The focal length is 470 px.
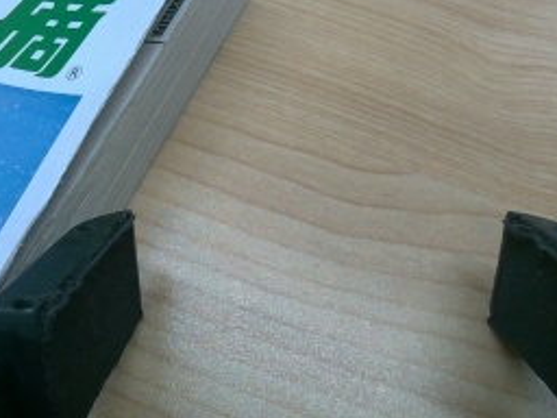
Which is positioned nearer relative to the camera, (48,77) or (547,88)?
(48,77)

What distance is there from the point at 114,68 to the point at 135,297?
4.9 cm

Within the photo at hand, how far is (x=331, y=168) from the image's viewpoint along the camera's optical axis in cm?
12.0

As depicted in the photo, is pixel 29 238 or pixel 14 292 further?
pixel 29 238

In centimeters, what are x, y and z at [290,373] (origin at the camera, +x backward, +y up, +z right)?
(-9.6, -3.3, 0.2)

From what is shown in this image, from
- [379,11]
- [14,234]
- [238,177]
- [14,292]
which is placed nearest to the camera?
[14,292]

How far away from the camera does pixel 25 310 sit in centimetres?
5.9

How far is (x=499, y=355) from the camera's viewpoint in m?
0.098

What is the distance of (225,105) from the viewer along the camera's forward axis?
13.0cm

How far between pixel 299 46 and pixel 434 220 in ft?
0.216

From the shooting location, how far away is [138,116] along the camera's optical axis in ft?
0.354

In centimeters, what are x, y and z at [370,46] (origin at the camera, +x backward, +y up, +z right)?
(-14.1, 4.8, 2.7)

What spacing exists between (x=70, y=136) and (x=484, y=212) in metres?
0.095

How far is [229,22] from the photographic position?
0.141 m

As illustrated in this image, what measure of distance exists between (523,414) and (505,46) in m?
0.103

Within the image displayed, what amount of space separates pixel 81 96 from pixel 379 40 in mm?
88

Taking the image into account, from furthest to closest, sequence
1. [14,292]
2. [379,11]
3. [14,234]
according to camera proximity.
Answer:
[379,11]
[14,234]
[14,292]

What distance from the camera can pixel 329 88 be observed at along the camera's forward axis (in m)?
0.133

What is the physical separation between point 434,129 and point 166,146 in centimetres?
7.1

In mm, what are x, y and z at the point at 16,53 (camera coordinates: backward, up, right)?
(-109, 36, -61)

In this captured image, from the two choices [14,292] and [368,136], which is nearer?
[14,292]

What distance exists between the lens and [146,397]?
94 mm

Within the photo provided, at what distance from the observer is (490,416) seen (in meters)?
0.092
